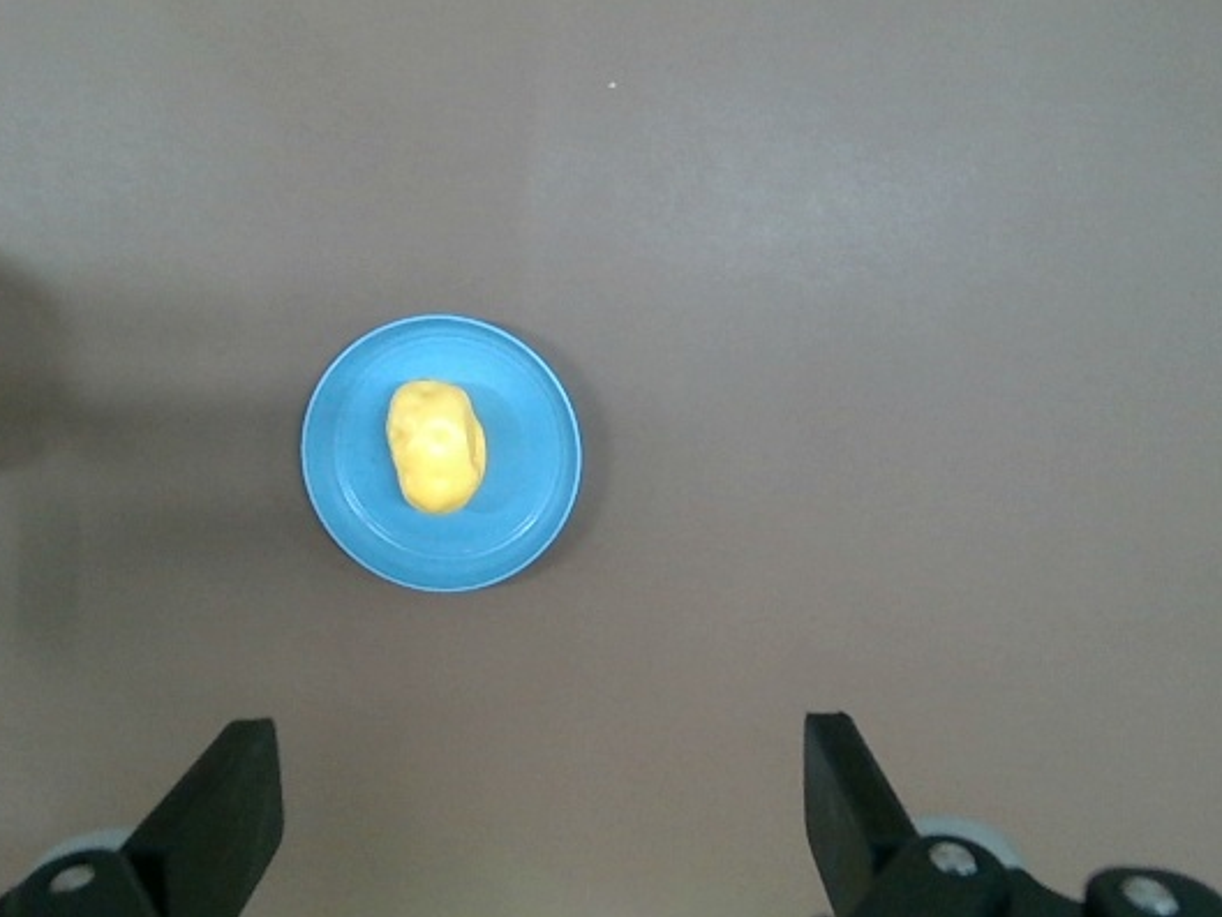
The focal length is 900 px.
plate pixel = 525,507
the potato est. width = 2.5 in
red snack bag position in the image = Not in frame
